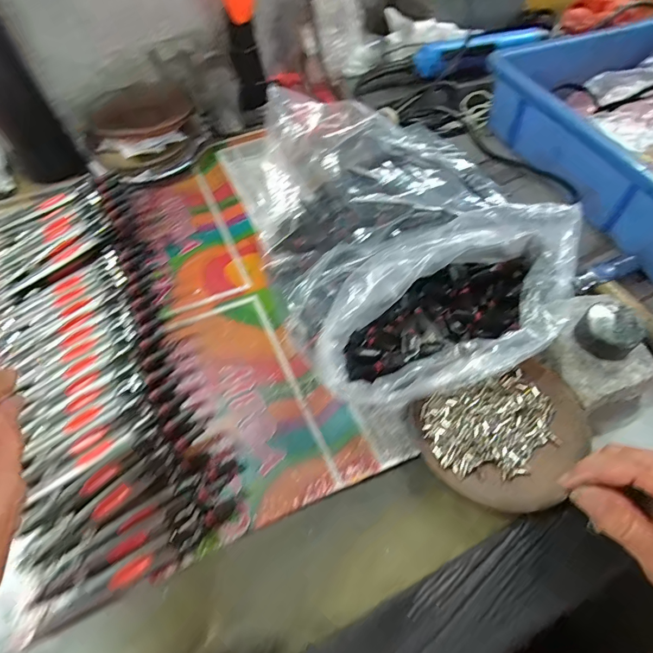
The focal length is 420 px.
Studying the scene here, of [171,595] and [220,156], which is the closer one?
[171,595]

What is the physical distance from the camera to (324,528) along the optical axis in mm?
267

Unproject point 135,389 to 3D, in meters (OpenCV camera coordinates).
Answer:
(-0.134, 0.044, 0.298)

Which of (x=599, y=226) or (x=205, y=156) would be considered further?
(x=205, y=156)

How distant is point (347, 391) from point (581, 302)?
0.200 meters

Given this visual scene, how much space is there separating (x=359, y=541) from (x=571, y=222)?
10.50 inches

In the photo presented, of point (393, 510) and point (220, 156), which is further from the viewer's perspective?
point (220, 156)

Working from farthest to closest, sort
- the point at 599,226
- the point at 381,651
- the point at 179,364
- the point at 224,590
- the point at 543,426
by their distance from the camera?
the point at 599,226, the point at 179,364, the point at 543,426, the point at 224,590, the point at 381,651

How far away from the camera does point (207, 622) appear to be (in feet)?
0.803

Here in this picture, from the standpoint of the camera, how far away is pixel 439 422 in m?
0.294

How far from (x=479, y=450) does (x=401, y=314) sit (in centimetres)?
12.2

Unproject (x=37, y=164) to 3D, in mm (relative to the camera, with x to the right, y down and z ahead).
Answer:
(-313, -176, 458)

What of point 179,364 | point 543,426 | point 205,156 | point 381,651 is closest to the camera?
point 381,651

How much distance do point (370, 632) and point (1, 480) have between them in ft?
0.659

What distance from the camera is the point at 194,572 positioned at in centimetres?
26.0

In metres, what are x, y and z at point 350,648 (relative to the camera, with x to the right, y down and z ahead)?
(0.013, 0.175, 0.230)

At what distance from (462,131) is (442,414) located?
1.224ft

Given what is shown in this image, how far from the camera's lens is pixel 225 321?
36.3 centimetres

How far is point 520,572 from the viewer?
0.240m

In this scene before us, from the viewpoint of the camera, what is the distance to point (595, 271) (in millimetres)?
371

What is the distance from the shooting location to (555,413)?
0.974ft

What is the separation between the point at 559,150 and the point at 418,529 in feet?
1.195

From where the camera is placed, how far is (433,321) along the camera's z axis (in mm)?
352
